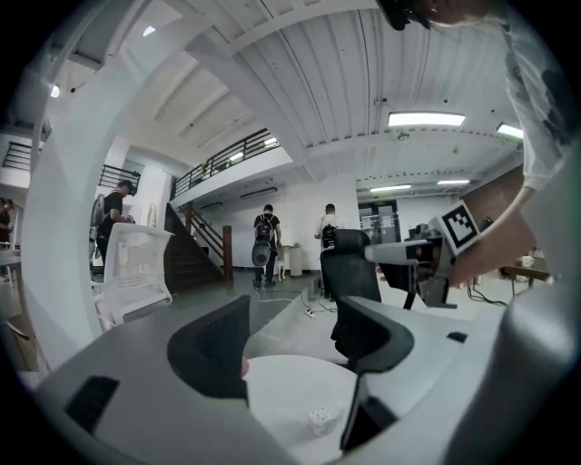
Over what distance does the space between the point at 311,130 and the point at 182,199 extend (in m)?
4.748

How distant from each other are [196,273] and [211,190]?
2294 mm

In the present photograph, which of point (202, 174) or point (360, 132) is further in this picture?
point (202, 174)

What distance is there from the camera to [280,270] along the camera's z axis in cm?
312.3

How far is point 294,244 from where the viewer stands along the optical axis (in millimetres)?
3613

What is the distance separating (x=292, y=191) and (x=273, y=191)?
54.7 centimetres

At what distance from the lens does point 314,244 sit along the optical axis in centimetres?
360.0

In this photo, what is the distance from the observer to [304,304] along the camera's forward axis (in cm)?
214.4

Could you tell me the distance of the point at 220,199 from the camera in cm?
433.5

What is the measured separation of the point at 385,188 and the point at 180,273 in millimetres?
5750

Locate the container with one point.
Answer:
(320, 420)

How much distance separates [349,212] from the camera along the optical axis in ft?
11.311

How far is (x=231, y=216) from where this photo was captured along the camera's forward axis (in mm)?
4399

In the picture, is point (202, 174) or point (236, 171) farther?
point (202, 174)

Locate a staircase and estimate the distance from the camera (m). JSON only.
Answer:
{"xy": [192, 254], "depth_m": 2.919}

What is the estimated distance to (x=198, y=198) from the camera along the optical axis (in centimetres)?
382.9

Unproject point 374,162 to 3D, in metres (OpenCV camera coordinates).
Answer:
(2.078, -1.763, 3.006)

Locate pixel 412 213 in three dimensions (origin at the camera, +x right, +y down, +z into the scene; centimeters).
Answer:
(395.0, -56.1, 369.2)

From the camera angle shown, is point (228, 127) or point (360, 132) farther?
point (228, 127)
